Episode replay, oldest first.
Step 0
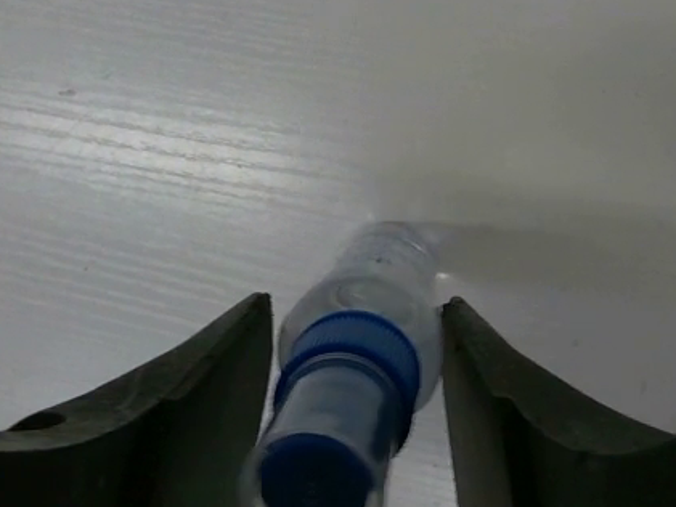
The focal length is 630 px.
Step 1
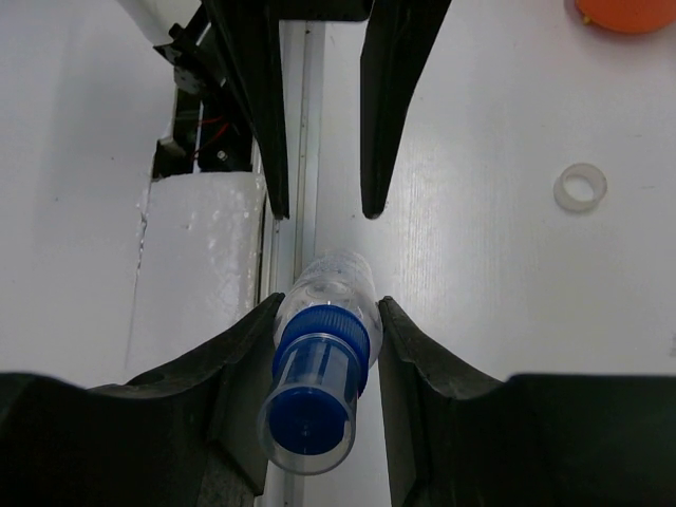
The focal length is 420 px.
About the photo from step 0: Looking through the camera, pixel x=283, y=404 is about 8.5 cm away.
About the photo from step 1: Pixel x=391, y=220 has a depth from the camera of 48.7 cm.
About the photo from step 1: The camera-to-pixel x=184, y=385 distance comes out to 7.1 cm.
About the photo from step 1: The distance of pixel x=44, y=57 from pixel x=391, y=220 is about 55.3 cm.
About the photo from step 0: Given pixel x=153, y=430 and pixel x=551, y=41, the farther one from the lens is pixel x=551, y=41.
